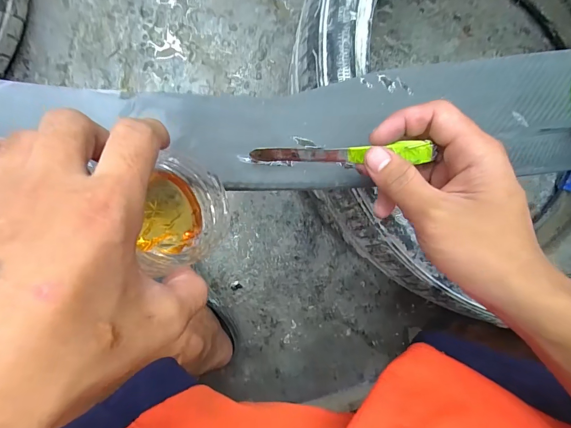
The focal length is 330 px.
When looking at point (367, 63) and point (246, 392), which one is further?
point (246, 392)

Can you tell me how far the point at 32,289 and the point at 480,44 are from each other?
74.2cm

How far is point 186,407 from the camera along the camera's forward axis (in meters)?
0.32

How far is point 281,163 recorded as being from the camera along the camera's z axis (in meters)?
0.27

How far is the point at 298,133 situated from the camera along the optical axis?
0.893 feet

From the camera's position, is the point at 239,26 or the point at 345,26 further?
the point at 239,26

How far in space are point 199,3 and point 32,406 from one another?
61.1cm

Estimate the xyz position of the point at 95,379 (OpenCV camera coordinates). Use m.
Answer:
(-0.072, 0.063, 0.134)

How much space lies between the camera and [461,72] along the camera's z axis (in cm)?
27.8

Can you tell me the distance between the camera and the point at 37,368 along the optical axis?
0.12 m

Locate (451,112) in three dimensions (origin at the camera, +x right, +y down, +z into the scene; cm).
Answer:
(10.0, -6.1, 19.3)

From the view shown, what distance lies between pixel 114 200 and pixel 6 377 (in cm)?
6.7

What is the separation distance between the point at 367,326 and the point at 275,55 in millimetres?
509

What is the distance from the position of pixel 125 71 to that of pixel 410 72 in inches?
18.63

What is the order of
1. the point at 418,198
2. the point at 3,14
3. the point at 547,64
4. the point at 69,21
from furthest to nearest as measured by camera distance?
the point at 69,21 → the point at 3,14 → the point at 547,64 → the point at 418,198

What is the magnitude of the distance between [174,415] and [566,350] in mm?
306

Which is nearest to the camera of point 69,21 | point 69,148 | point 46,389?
point 46,389

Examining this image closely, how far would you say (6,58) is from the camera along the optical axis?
0.52 metres

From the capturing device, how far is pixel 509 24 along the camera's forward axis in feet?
1.97

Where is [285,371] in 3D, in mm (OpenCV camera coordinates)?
(2, 279, 591)

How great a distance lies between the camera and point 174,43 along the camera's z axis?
0.57m

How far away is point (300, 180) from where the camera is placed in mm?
269

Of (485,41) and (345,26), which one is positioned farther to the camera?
(485,41)
